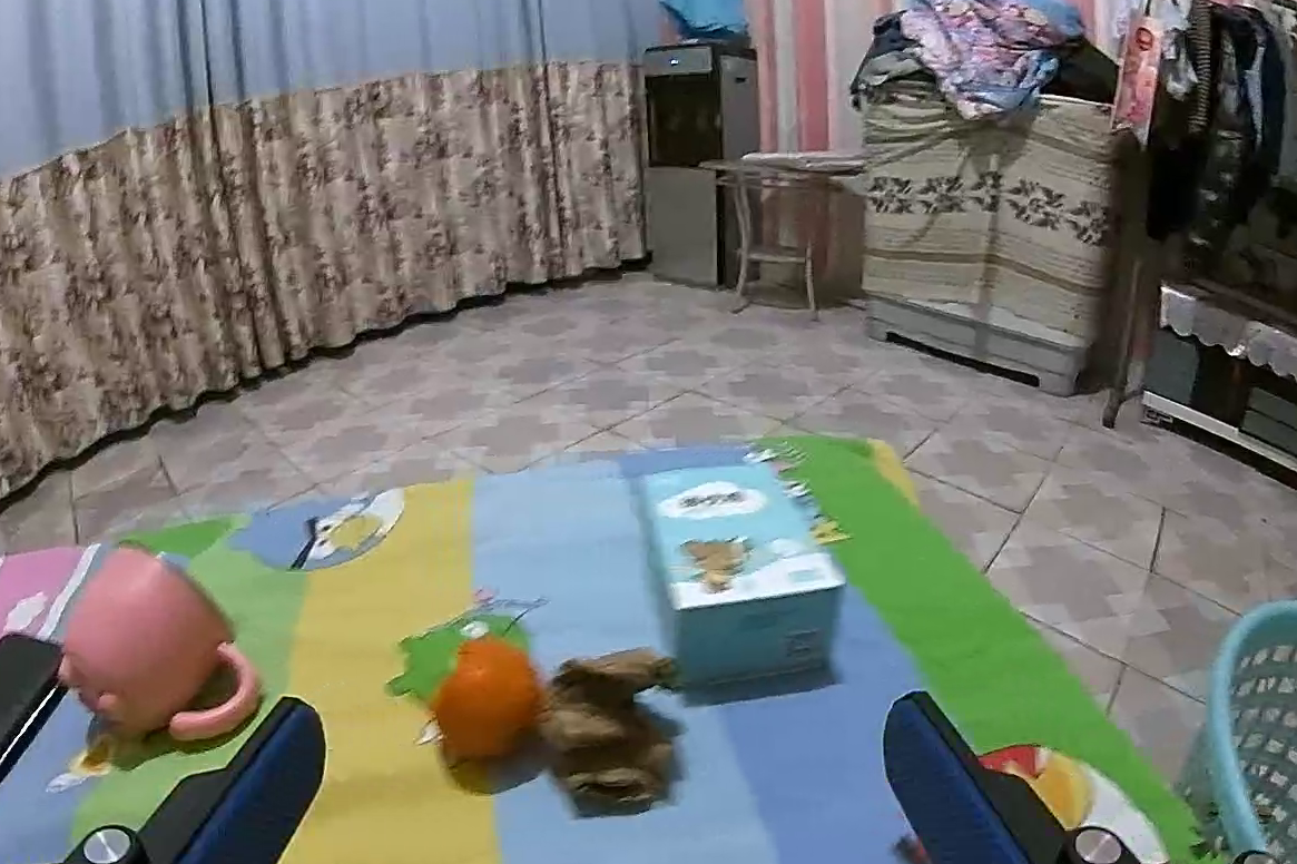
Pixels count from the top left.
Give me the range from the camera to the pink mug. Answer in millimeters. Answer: 256 millimetres
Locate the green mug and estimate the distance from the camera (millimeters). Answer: Not in the image
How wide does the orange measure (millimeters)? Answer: 40 millimetres
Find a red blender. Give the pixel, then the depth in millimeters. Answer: Red blender not visible
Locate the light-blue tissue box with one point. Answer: (739, 576)
